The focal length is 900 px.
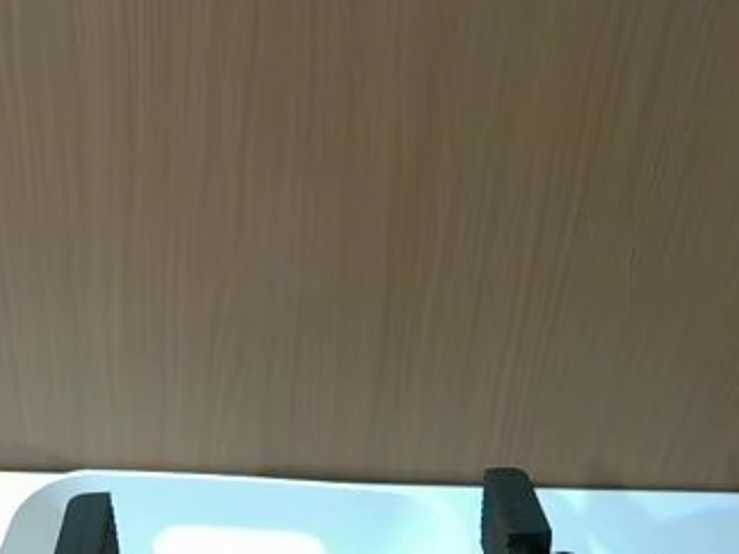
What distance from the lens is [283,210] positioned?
474 mm

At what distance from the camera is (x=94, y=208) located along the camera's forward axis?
0.46 m

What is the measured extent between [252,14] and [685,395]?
354 millimetres

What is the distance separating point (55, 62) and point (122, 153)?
0.06m

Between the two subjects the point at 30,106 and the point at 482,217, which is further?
the point at 482,217

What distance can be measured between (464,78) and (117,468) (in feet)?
1.05

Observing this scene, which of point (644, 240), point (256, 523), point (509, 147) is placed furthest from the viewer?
point (644, 240)

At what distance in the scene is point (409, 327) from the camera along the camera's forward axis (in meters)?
0.52

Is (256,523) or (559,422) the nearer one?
(256,523)

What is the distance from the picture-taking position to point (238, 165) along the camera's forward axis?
457 millimetres

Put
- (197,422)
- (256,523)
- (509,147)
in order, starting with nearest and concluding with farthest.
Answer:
(256,523) < (509,147) < (197,422)

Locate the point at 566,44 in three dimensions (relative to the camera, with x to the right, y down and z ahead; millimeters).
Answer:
(95, -114, 443)

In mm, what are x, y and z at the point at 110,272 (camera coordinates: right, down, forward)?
(-142, -3, 483)

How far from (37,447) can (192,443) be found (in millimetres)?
96

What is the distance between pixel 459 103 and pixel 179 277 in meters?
0.18

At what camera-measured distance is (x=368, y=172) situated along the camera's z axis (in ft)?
1.54

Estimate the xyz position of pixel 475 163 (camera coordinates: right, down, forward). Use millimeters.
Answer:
(54, -60, 472)

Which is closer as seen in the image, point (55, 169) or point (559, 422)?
point (55, 169)

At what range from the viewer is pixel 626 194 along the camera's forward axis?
1.617ft

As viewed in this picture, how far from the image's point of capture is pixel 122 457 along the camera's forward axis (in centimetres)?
55.5

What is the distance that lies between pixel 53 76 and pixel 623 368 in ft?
1.20

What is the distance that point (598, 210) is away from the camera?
496mm

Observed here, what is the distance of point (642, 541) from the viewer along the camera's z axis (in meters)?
0.57
